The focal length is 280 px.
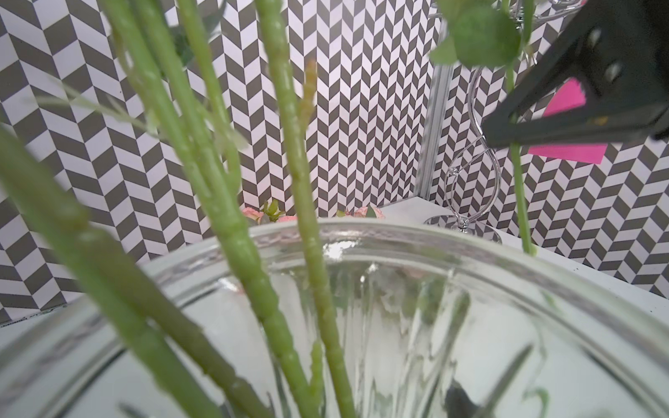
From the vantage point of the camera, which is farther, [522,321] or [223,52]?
[223,52]

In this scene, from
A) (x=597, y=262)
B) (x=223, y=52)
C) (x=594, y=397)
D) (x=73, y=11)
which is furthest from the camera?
(x=597, y=262)

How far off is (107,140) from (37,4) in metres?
0.125

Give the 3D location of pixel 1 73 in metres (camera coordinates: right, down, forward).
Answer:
(-0.326, -0.124, 0.274)

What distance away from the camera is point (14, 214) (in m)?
0.303

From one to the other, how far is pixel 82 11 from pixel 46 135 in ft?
0.426

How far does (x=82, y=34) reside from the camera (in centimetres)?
30.1

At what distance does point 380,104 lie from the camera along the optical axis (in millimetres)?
611

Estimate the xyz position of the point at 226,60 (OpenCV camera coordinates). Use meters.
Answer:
(-0.155, -0.198, 0.410)

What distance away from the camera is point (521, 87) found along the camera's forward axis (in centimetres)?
17.1

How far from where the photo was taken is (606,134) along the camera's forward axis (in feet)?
0.524

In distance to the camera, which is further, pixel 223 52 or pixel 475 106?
pixel 475 106

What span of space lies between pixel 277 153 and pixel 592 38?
1.389 ft

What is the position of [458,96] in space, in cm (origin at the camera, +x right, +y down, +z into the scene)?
(29.5, -24.7, 69.4)

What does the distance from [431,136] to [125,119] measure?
0.668 meters

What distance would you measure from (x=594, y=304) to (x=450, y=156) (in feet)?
2.326

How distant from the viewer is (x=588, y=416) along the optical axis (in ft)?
0.246

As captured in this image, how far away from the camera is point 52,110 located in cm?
30.3

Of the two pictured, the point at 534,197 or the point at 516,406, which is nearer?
the point at 516,406

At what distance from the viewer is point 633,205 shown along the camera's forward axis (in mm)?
524

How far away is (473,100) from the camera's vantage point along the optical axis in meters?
0.669

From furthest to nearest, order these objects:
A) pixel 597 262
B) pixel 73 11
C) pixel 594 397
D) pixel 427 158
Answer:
1. pixel 427 158
2. pixel 597 262
3. pixel 73 11
4. pixel 594 397
